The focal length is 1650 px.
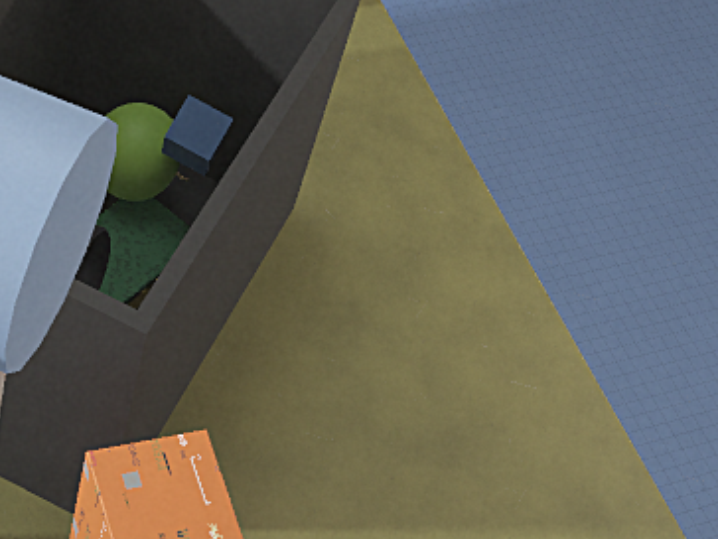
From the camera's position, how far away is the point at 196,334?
3.338 feet

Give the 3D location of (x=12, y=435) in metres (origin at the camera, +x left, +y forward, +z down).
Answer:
(0.207, 0.975, 0.100)

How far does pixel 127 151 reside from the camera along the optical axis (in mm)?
1085

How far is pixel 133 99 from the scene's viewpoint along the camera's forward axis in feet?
3.83

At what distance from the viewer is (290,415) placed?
3.596ft

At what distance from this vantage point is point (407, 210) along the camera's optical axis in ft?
4.02

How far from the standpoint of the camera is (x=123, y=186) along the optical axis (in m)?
1.10

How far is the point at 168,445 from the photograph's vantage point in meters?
0.83

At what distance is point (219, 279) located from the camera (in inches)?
39.60

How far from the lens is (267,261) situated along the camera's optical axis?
3.829 feet
